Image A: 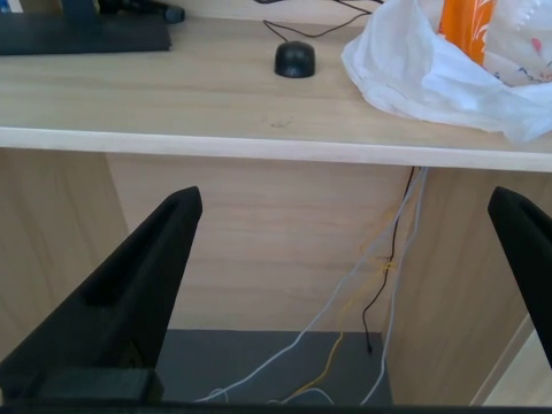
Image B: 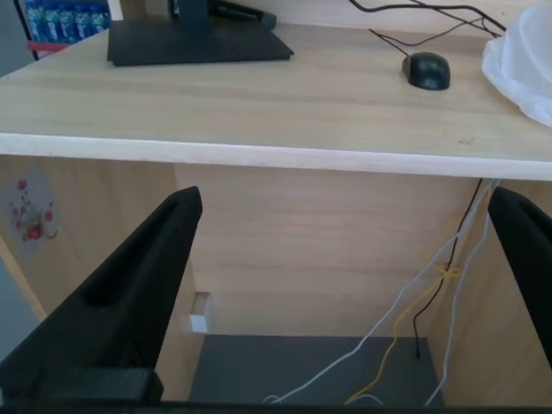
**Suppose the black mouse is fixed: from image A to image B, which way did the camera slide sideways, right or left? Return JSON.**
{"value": "left"}

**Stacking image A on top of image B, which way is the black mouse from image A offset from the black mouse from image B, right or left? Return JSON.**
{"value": "left"}

